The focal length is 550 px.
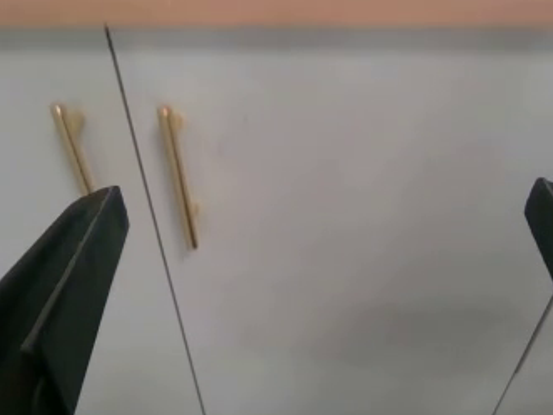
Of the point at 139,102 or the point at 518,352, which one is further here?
the point at 518,352

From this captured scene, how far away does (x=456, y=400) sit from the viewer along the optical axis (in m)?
0.73

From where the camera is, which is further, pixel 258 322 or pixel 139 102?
pixel 258 322

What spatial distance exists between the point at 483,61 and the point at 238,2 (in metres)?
0.17

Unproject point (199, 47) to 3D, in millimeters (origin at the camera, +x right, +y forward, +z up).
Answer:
(-52, 380, 110)

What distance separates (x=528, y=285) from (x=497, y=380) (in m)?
0.20

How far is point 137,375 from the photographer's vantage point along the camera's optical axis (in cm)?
71.2

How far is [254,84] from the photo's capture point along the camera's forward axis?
39.9cm

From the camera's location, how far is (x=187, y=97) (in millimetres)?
409

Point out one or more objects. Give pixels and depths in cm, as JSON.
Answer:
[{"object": "cupboard doors", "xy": [339, 220], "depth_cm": 49.4}]

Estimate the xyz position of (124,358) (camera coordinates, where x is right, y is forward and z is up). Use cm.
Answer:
(-19.1, 68.2, -19.1)

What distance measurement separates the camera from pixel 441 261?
0.53m

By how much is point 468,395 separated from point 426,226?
1.150 ft

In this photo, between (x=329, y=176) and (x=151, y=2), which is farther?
(x=329, y=176)

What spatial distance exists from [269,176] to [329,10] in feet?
0.50

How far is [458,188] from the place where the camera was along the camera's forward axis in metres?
0.46

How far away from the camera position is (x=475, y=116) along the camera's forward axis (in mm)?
412

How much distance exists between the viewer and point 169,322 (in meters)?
0.62
